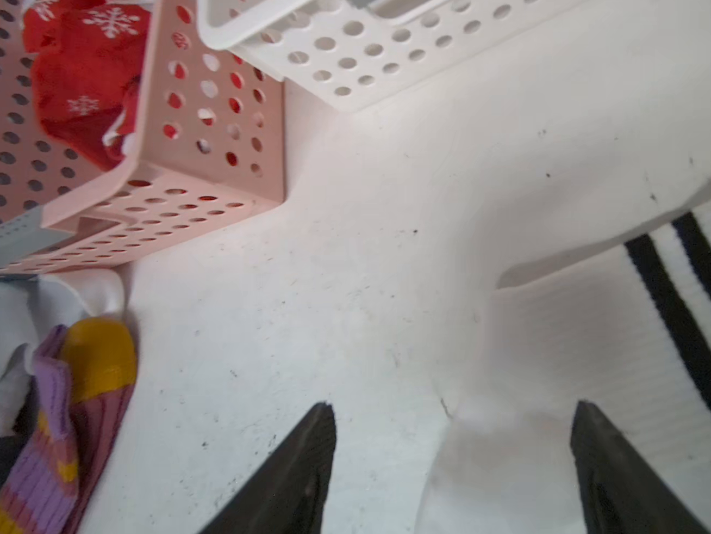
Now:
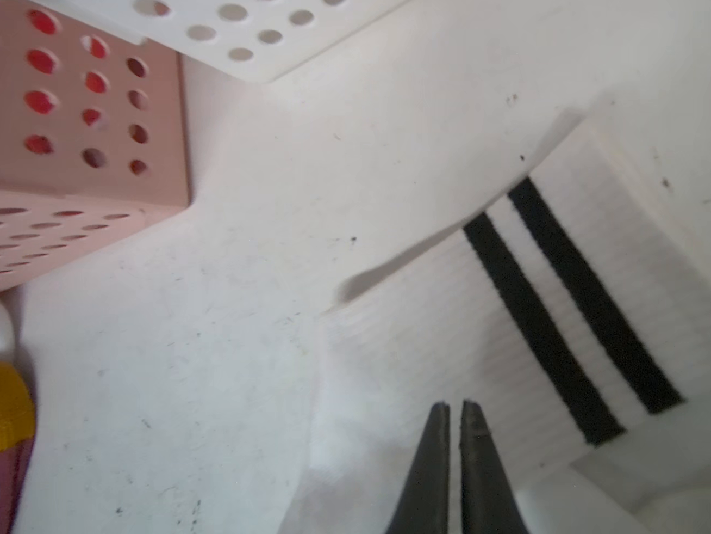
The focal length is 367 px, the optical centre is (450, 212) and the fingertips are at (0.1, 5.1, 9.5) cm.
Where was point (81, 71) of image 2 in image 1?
[228, 97]
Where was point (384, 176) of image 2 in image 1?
[442, 185]
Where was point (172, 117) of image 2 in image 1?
[276, 134]
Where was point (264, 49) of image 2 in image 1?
[360, 88]
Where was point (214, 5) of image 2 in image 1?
[337, 58]
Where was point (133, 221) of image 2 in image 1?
[243, 210]
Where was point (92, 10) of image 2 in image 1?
[262, 59]
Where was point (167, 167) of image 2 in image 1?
[272, 171]
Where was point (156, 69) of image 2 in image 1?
[269, 98]
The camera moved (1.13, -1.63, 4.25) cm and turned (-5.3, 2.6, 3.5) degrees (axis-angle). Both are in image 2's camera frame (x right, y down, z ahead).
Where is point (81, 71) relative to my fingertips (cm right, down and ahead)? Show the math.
Match in image 1: (228, 97)
Lens distortion: small
With the camera's turn undone = (228, 97) rotated by (5.3, -2.6, -3.5) degrees = (188, 70)
Parallax in x = 188 - 81 = 107 px
Pixels from centre = 188 - 450 = -262 px
Depth = (focal length * move right - pixels from centre * move ahead) / parallax = (367 * 1.13 - (-262) * 4.25) / 107 = (414.71 - (-1113.5)) / 107 = 1528.21 / 107 = 14.3 cm
Right of the camera: about -14.5 cm
Down from the camera: about -5.1 cm
Offset = (right, down, depth) - fingertips = (-14.5, -5.1, 14.3) - (0.1, 5.1, 9.5) = (-14.6, -10.2, 4.8) cm
Is that point where the fingertips would close? no
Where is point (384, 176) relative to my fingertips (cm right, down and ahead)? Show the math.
Match in image 1: (442, 185)
Lens distortion: small
With the camera's turn undone = (442, 185) rotated by (5.3, -2.6, -3.5) degrees = (422, 152)
Parallax in x = 422 - 384 = 38 px
Pixels from centre = 422 - 450 = -28 px
Depth = (focal length * move right - pixels from centre * move ahead) / parallax = (367 * 1.13 - (-28) * 4.25) / 38 = (414.71 - (-119)) / 38 = 533.71 / 38 = 14.0 cm
Right of the camera = (x - centre x) * depth / focal length = (384 - 450) * 14.0 / 367 = -2.5 cm
Down from the camera = (y - centre y) * depth / focal length = (176 - 212) * 14.0 / 367 = -1.4 cm
Offset = (right, down, depth) - fingertips = (-2.5, -1.4, 14.0) - (0.1, 5.1, 9.5) = (-2.6, -6.5, 4.5) cm
Is that point where the fingertips would close? no
